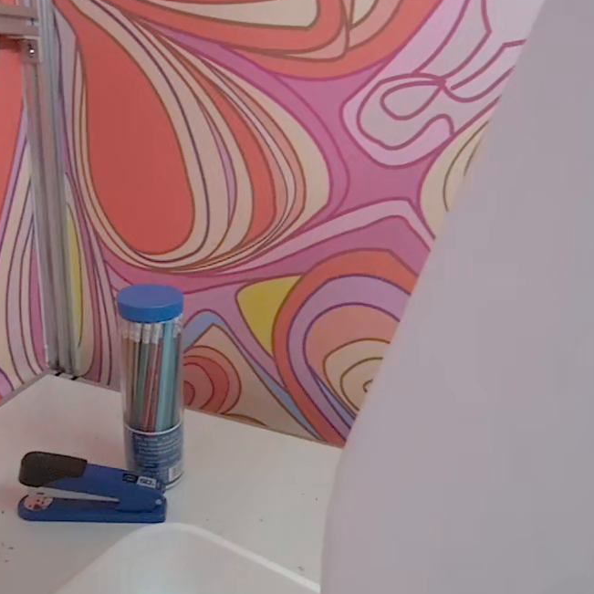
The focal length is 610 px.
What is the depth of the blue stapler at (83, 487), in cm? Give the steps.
True span ≈ 14.3 cm
Opposite edges: (26, 485), (163, 492)
Apparent span = sqrt((163 - 26)^2 + (492 - 485)^2) = 137 px
Depth = focal length * true span / apparent span = 610 * 14.3 / 137 = 63.7 cm
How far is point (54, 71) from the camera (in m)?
0.824
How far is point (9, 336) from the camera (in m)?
0.903
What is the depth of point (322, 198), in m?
0.737
